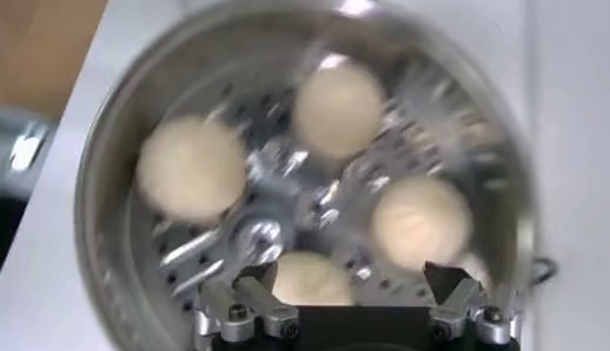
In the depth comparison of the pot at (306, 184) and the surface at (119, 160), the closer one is the surface at (119, 160).
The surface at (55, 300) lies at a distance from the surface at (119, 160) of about 9.0 inches.
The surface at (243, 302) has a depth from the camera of 6.5 inches.
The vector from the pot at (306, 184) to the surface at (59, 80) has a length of 45.9 inches.
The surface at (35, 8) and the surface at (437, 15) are 48.9 inches apart.
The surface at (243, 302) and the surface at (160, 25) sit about 18.1 inches from each other.
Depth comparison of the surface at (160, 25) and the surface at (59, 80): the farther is the surface at (59, 80).
